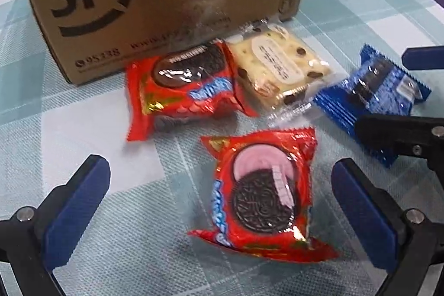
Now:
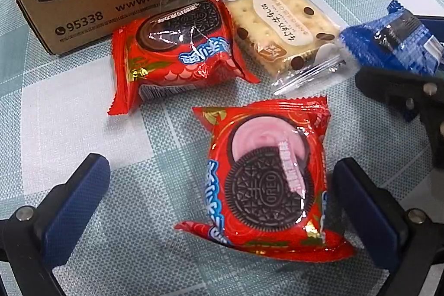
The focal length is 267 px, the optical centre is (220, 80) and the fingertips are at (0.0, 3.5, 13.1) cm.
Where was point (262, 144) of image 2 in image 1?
[258, 166]
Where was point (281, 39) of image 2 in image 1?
[275, 78]
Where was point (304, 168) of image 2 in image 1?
[293, 187]
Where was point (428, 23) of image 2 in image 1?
[420, 54]
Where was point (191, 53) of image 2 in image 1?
[200, 91]
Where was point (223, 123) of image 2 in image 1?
[227, 150]
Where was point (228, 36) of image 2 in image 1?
[230, 76]
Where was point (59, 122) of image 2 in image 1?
[79, 145]
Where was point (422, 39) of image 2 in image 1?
[394, 83]
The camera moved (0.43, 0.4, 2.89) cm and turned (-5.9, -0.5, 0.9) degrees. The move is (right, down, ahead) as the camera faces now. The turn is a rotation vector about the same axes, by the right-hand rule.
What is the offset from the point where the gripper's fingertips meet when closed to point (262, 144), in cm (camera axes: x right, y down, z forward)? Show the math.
Same point in image 1: (258, 166)
Lens distortion: small
Corrected for the turn = (258, 166) rotated by (5.9, 0.5, -0.9) degrees = (260, 136)
Parallax in y = 136 − 144 = -8 px, too small to triangulate
Depth ≈ 12.1 cm
Right of the camera = (x − centre x) × depth ÷ focal length = (262 − 220) × 12.1 ÷ 267 = 1.9 cm
Down from the camera = (y − centre y) × depth ÷ focal length = (144 − 80) × 12.1 ÷ 267 = 2.9 cm
From the fingertips = (right, down, depth) − fingertips = (1.9, 2.9, 12.1) − (0.0, 3.5, 13.1) = (1.9, -0.6, -1.0) cm
Would closing now pinch that exact spot? yes
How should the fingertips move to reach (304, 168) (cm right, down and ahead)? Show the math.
Same point in image 1: (293, 187)
Lens distortion: too large to triangulate
Depth ≈ 11.2 cm
Right of the camera ≈ 3.8 cm
Down from the camera ≈ 4.0 cm
From the fingertips = (right, down, depth) − fingertips = (3.8, 4.0, 11.2) − (0.0, 3.5, 13.1) = (3.8, 0.5, -1.9) cm
Would closing now pinch that exact spot? maybe
